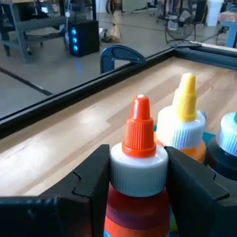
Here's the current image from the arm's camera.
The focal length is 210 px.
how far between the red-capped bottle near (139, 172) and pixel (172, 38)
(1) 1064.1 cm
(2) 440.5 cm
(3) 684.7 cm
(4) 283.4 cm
2
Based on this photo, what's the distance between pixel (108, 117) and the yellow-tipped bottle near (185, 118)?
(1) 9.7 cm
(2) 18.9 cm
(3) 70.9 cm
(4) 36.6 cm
2
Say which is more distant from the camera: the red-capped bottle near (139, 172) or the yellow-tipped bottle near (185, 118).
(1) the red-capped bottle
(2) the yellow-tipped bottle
2
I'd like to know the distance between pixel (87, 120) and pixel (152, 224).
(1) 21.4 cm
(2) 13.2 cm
1
